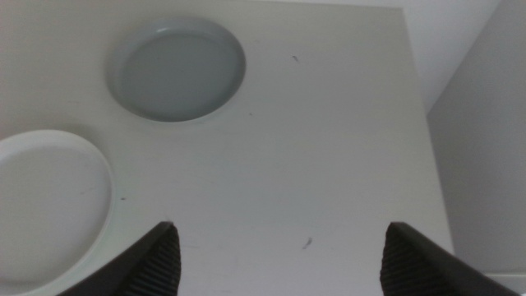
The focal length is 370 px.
Question: Is the grey bowl @ (178, 70) located at the right of the gripper, in this picture? (Y/N)
Answer: N

Question: How far does the hand need to go straight ahead to be even with the grey bowl @ (178, 70)? A rough figure will do.
Answer: Still 43 centimetres.

Question: Ignoring left-right and up-down, how far ahead of the fingers along the approach axis is the white bowl @ (49, 205)? A rough figure will do.
Answer: Close to 27 centimetres.

Question: Which way is the white bowl @ (49, 205) from the gripper, left or right?
Answer: Left.

